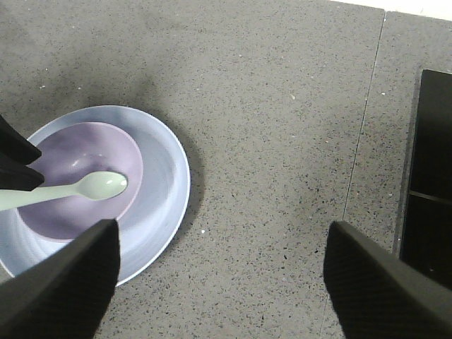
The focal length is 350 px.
[request] Would the bowl located at 150,224 remain out ahead of the end effector after it moves 50 centimetres forward?
[reply] No.
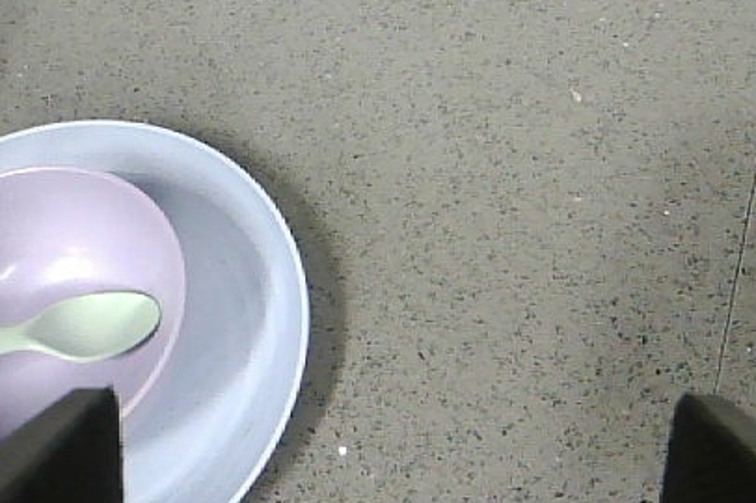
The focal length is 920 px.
[request] Would the spoon remain out ahead of the end effector after it moves 50 centimetres forward?
[reply] No.
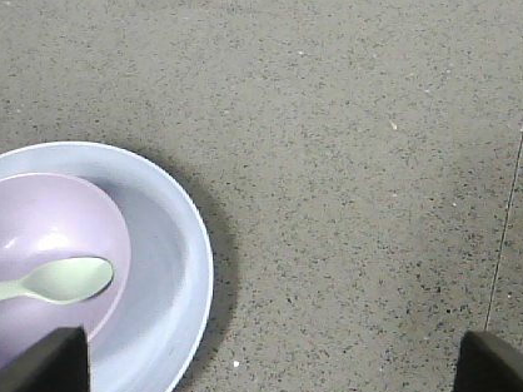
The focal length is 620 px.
[request] Would the spoon remain out ahead of the end effector after it moves 53 centimetres forward?
[reply] No.
